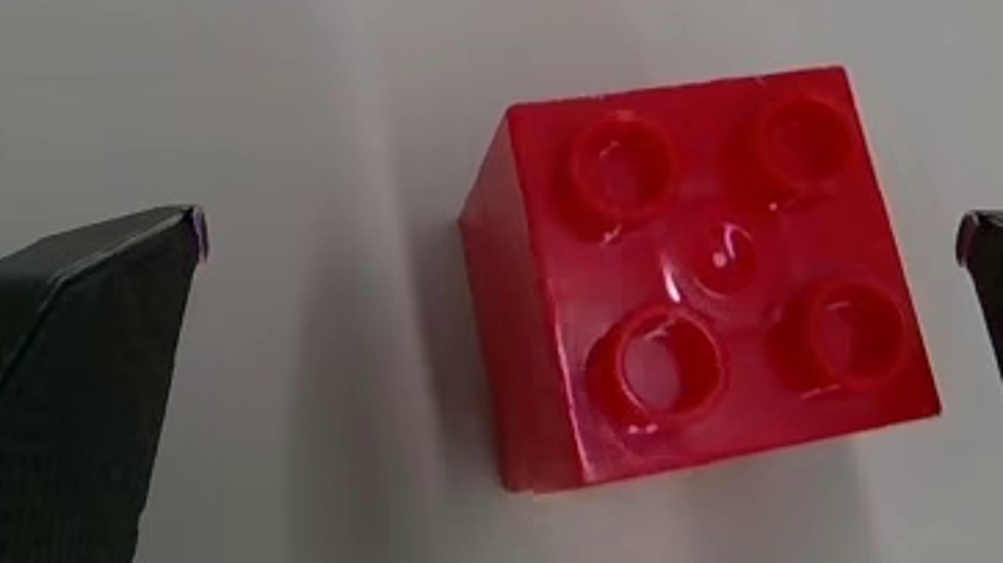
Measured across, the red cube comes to 4.1 cm.
